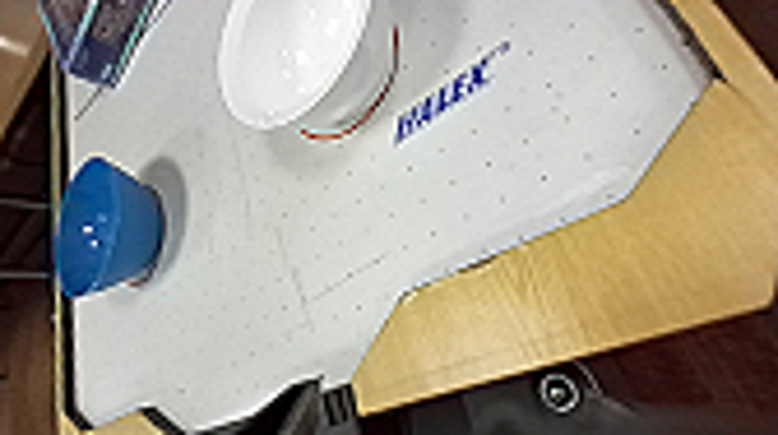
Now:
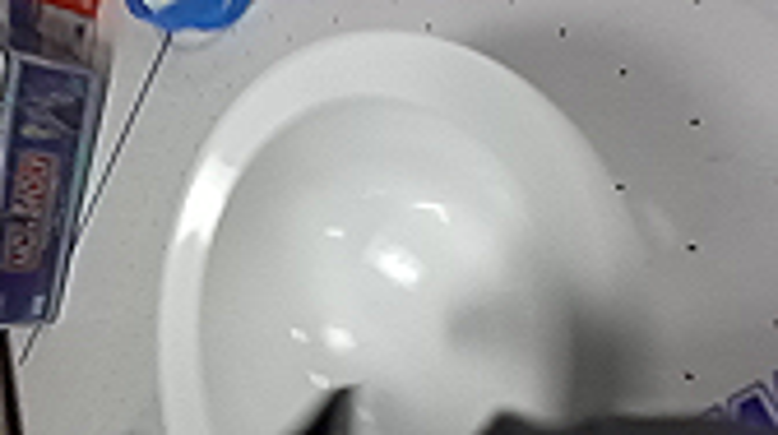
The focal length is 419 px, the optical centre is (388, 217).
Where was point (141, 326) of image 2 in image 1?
[182, 90]
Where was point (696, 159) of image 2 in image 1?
[443, 22]
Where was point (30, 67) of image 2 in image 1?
out of view
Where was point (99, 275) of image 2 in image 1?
[159, 57]
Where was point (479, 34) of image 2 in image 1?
out of view
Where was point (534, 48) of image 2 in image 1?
out of view
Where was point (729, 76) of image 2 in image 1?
out of view
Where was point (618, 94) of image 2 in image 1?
out of view
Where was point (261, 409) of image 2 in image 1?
[253, 81]
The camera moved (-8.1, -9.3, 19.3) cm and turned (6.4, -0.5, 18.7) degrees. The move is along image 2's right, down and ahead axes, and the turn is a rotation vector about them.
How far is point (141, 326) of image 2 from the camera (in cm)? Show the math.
Match in image 1: (182, 90)
Lens distortion: small
Without the rotation = (182, 90) rotated by (-6.4, 0.5, -18.7) degrees = (168, 209)
Disparity in y = 209 − 326 = -117 px
Pixels from centre = 209 − 217 = -8 px
Depth = (focal length × move down − pixels from centre × move ahead) ÷ disparity = (419 × (-9.3) − (-8) × 19.3) ÷ (-117) = (-3896.7 − (-154.4)) ÷ (-117) = -3742.3 ÷ (-117) = 32.0 cm
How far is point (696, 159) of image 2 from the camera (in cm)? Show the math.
Match in image 1: (443, 22)
Lens distortion: small
Without the rotation = (443, 22) rotated by (-6.4, 0.5, -18.7) degrees = (389, 68)
Disparity in x = 389 − 696 = -307 px
Pixels from centre = 389 − 388 = 1 px
Depth = (focal length × move right − pixels from centre × move ahead) ÷ disparity = (419 × (-8.1) − 1 × 19.3) ÷ (-307) = (-3393.9 − 19.3) ÷ (-307) = -3413.2 ÷ (-307) = 11.1 cm
